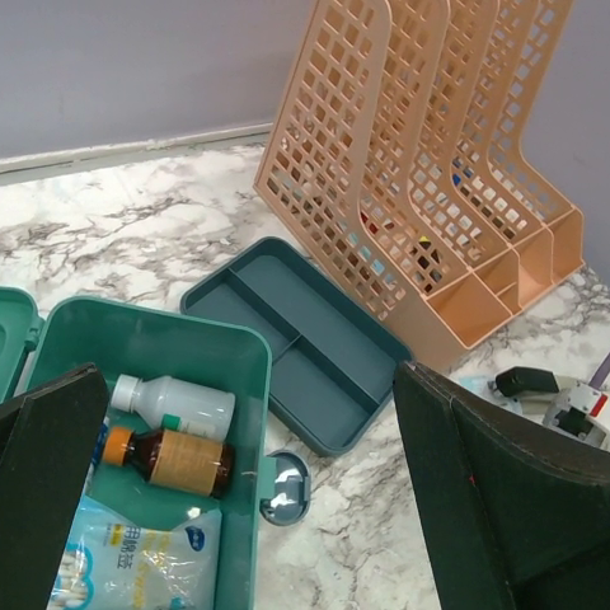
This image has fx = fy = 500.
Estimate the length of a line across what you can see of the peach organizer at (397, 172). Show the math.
True span ≈ 39.4 cm
Edges: (256, 184), (550, 184)
Apparent span = 550 - 256 = 294 px
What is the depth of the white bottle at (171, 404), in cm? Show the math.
True span ≈ 3.9 cm
Edges: (166, 427), (178, 380)
Apparent span = √((178 - 166)² + (427 - 380)²) = 49 px
Depth = focal length · true span / apparent span = 500 · 3.9 / 49 = 39.8 cm
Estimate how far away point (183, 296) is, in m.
0.48
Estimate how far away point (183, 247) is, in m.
0.55
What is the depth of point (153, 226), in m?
0.56
